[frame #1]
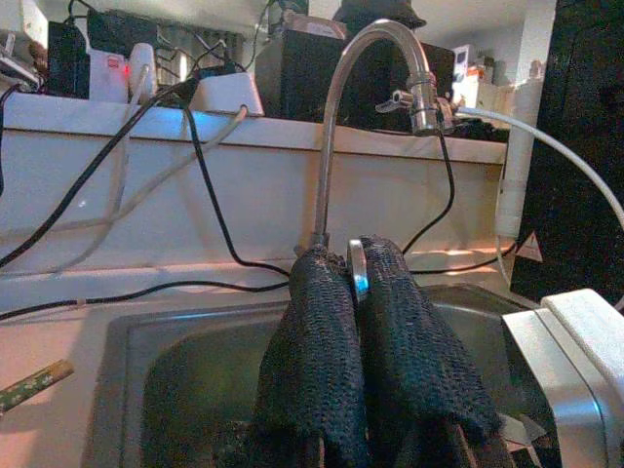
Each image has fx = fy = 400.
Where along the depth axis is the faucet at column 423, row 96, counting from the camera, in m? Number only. 0.350
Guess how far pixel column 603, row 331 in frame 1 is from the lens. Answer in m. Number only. 0.105
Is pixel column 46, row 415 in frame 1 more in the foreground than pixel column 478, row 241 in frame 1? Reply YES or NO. YES.
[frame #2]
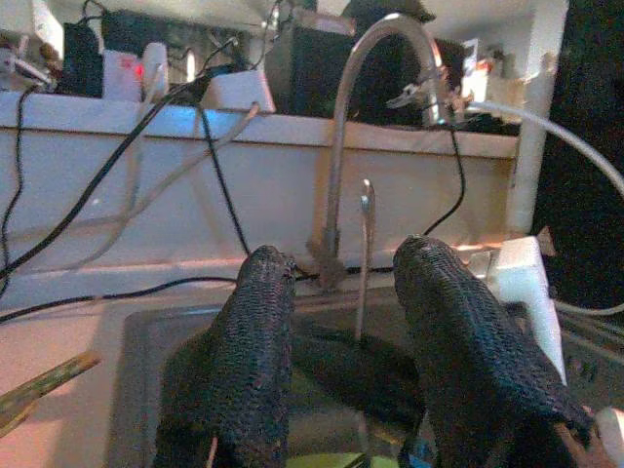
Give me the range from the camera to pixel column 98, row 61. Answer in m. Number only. 0.470
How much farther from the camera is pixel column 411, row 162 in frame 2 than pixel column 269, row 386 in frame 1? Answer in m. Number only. 0.550
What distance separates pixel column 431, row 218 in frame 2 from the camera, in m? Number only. 0.657
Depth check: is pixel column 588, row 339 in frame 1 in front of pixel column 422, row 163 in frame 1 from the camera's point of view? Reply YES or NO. YES.
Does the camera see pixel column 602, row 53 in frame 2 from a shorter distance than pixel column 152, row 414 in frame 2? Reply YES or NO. NO.
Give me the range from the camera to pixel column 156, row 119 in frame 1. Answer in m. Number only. 0.445
